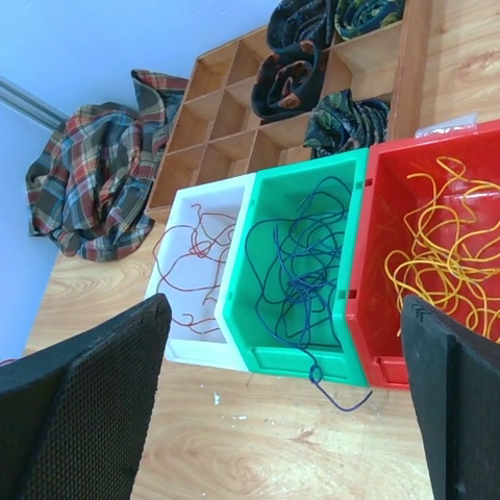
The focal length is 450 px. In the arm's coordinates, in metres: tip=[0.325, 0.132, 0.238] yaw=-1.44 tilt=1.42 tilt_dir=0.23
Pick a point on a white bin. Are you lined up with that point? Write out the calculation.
White bin: at (195, 349)
Where the gripper would land, going straight down: (480, 409)
Error right in the picture ≈ -0.252 m
Error up in the picture ≈ 0.076 m
Picture right, in the arm's axes = (cos(yaw), sin(yaw)) = (cos(-1.44), sin(-1.44)) = (0.130, -0.991)
Picture up, in the arm's axes = (-sin(yaw), cos(yaw)) = (0.991, 0.130)
Move = error right × picture right + error up × picture up = -0.252 × (0.130, -0.991) + 0.076 × (0.991, 0.130) = (0.043, 0.260) m
Target = tip + move = (0.325, 0.132) + (0.043, 0.260) = (0.368, 0.392) m
Length of the move = √(0.043² + 0.260²) = 0.264 m
Lined up (within 0.02 m)? 0.264 ≥ 0.02, so no
